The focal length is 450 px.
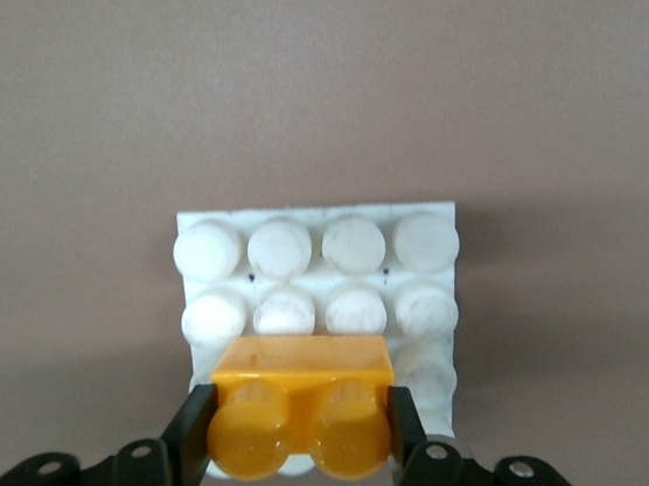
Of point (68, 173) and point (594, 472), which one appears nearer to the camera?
point (68, 173)

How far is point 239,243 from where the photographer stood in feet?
0.658

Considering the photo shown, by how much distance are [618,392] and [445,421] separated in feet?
0.313

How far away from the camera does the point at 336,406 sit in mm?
143

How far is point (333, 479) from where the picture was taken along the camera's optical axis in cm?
24.4

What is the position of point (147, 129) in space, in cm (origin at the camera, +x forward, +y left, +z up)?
(20.5, 8.0, 5.2)

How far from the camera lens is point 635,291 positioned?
0.220 m

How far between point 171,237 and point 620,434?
253mm

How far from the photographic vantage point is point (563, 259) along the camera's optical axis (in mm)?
217

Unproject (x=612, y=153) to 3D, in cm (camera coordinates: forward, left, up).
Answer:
(20.6, -13.4, 4.2)

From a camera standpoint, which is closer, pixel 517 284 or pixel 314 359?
pixel 314 359

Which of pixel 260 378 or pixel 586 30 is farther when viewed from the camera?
pixel 586 30

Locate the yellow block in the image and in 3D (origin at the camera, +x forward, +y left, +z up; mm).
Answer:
(301, 408), at (154, 8, -56)

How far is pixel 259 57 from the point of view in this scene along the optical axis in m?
0.199

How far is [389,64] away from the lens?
0.653ft

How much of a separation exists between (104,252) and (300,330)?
0.102m

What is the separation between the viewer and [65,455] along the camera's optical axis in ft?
0.369

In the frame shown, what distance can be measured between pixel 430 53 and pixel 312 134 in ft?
0.208
